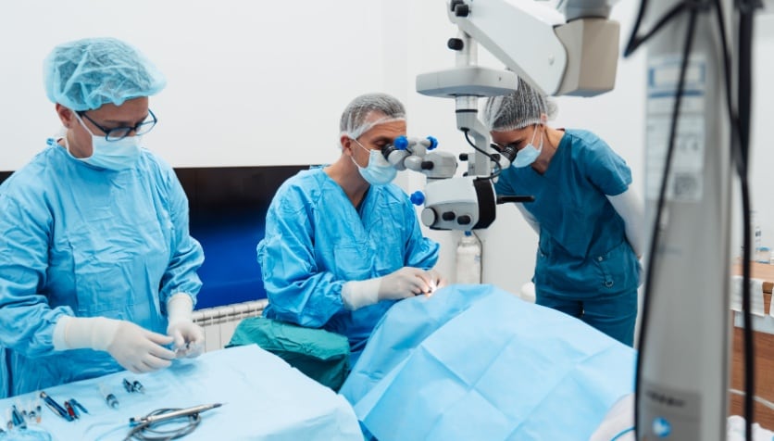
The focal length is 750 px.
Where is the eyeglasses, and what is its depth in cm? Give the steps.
Pixel: (124, 130)
Edge pixels: (78, 115), (155, 126)
Size in the image = √((155 − 78)² + (126 − 115)²) = 78 px
True size ≈ 19.8 cm
Depth = focal length × true size ÷ size in the image = 750 × 19.8 ÷ 78 = 190.4 cm
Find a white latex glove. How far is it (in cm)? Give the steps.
Pixel: (115, 341)
Edge pixels: (55, 326), (174, 357)
Size in the image = √((174 − 55)² + (357 − 326)²) = 123 px
True size ≈ 28.1 cm
Depth = focal length × true size ÷ size in the image = 750 × 28.1 ÷ 123 = 171.3 cm
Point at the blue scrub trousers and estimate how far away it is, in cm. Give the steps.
Pixel: (600, 312)
Edge pixels: (535, 296), (636, 321)
Size in the image = √((636 − 535)² + (321 − 296)²) = 104 px
True size ≈ 34.1 cm
Depth = focal length × true size ÷ size in the image = 750 × 34.1 ÷ 104 = 245.9 cm
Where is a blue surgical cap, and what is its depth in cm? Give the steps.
Pixel: (98, 74)
Edge pixels: (43, 73), (163, 75)
Size in the image = √((163 − 43)² + (75 − 73)²) = 120 px
True size ≈ 29.3 cm
Depth = focal length × true size ÷ size in the image = 750 × 29.3 ÷ 120 = 183.1 cm
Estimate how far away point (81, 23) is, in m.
2.928
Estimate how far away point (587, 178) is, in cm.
240.4
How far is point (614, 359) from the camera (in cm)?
162.0
